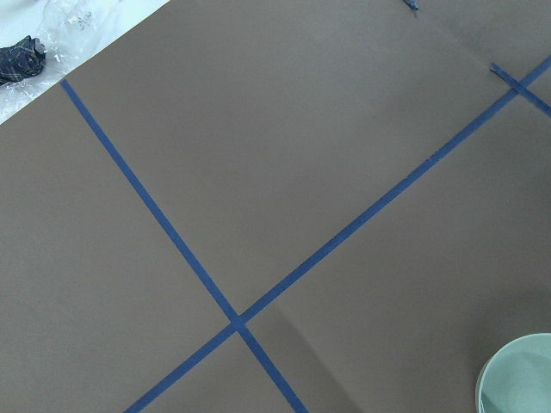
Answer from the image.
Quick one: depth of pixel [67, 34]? 25.6 in.
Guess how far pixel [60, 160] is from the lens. 19.4 in.
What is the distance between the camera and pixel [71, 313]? 17.0 in.
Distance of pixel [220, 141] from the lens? 18.6 in.
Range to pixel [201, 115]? 19.1 in.
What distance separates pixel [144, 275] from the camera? 17.1 in.
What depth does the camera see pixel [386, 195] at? 16.8 in.
